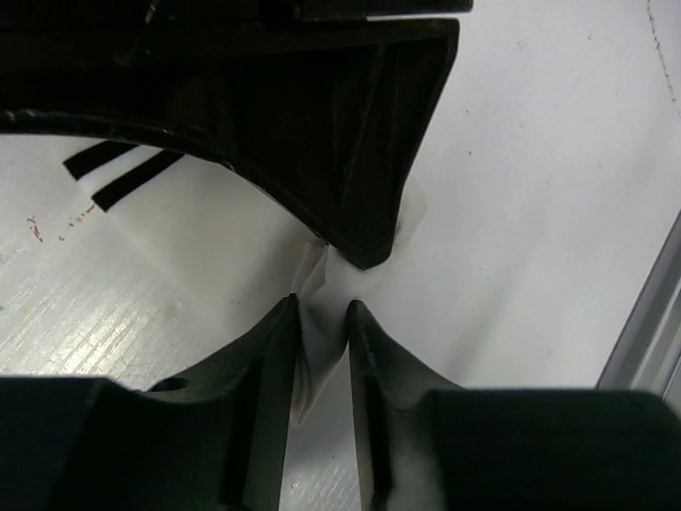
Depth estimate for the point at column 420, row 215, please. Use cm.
17.6 centimetres

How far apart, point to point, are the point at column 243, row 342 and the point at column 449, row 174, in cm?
12.2 centimetres

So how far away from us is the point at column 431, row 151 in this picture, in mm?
180 millimetres

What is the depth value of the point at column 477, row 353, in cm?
17.7 centimetres

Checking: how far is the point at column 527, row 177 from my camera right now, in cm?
19.1 centimetres

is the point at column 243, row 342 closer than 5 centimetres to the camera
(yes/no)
no

